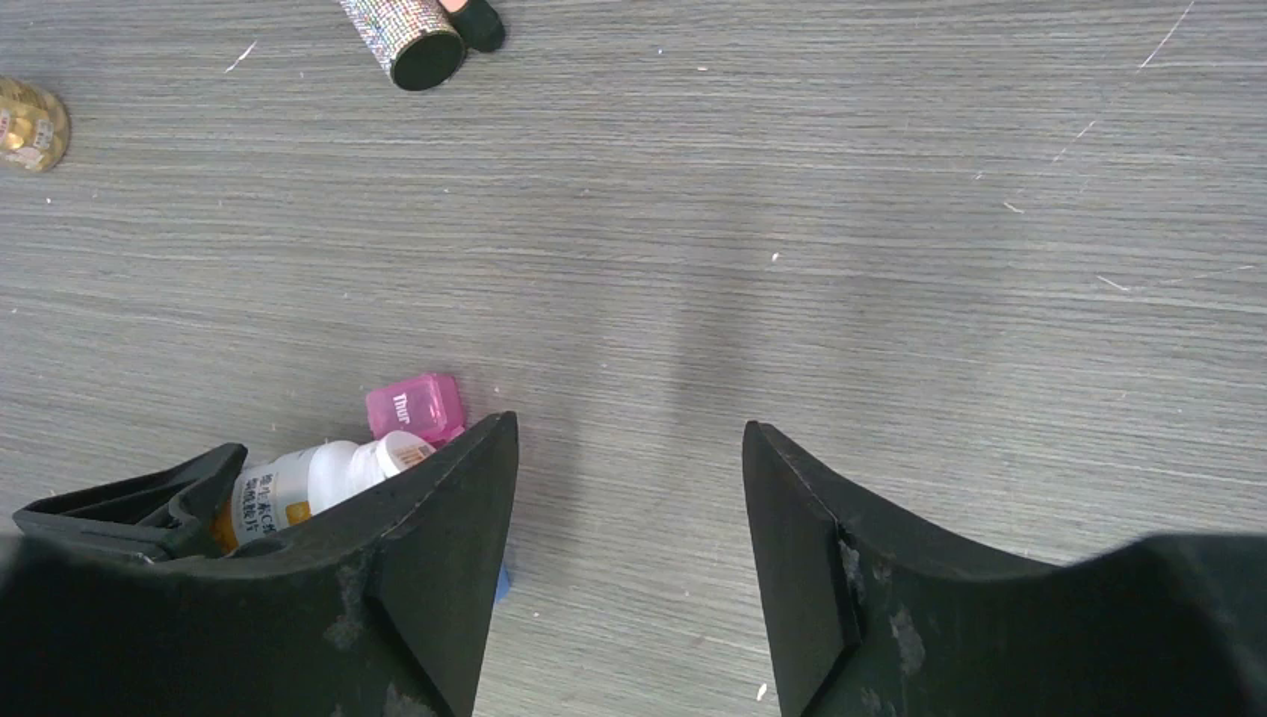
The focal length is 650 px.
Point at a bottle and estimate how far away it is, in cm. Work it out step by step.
Pixel: (33, 111)
Endpoints: (35, 87), (35, 171)
Apparent size = 171 − 87 = 84 px
Physical size ≈ 4.7 cm
Distance from the camera = focal length × physical size ÷ apparent size = 650 × 4.7 ÷ 84 = 36.4 cm
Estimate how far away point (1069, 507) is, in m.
0.257
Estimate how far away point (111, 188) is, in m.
0.375
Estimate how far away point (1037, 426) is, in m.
0.259
